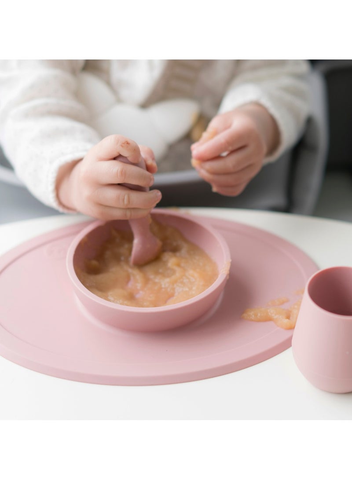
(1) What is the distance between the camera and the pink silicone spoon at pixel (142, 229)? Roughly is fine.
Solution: Approx. 582 millimeters.
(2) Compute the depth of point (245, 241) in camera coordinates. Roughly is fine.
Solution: Approx. 631 millimeters.
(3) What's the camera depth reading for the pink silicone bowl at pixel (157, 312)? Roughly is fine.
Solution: Approx. 506 millimeters.
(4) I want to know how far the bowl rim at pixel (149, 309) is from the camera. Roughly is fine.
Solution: Approx. 507 millimeters.
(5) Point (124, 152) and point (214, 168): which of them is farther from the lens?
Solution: Point (214, 168).
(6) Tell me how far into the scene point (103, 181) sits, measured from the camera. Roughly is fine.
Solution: Approx. 564 millimeters.
